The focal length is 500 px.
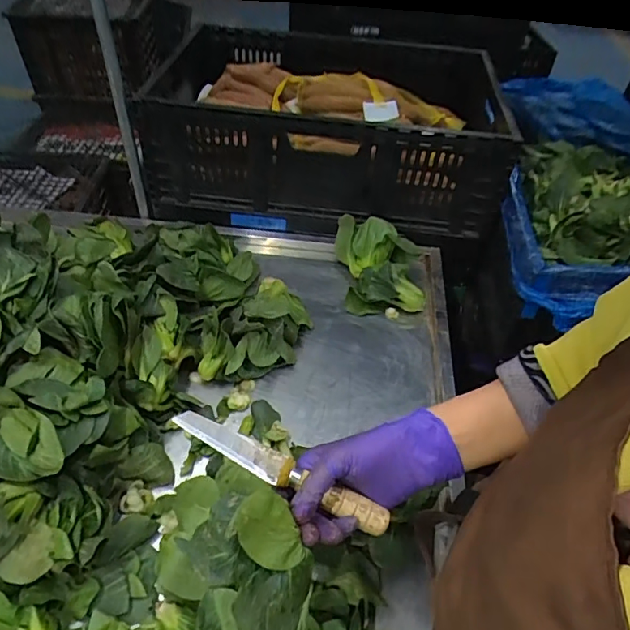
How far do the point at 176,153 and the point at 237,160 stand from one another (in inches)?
3.93

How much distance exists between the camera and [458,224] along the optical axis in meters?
0.89

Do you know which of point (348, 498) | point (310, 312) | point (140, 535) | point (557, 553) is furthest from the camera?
point (310, 312)

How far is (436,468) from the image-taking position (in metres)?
0.43

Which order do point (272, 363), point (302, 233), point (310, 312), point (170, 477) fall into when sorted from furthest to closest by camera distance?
1. point (302, 233)
2. point (310, 312)
3. point (272, 363)
4. point (170, 477)

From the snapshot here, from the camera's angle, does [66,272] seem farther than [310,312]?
No

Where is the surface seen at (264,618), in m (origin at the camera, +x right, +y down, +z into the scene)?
(-0.039, 0.235, 0.390)

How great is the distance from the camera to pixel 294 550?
0.39 m

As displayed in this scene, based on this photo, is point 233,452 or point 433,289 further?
point 433,289

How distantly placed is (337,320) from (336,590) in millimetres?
394

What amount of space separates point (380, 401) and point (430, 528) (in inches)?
7.92

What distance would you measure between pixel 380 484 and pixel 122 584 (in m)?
0.29

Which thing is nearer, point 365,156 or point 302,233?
point 365,156

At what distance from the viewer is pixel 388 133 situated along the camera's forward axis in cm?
77.8

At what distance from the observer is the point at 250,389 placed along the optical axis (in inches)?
27.33

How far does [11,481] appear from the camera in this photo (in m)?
0.47

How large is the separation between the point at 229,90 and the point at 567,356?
0.77 metres

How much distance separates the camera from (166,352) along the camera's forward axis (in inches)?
25.57

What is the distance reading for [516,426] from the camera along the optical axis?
0.42 metres

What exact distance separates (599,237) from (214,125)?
2.130 ft

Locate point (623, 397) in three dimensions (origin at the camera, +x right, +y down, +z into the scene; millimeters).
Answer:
(151, 41, 247)

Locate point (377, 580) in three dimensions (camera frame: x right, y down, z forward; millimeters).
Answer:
(67, 284, 539)

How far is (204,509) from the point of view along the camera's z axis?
0.53 meters
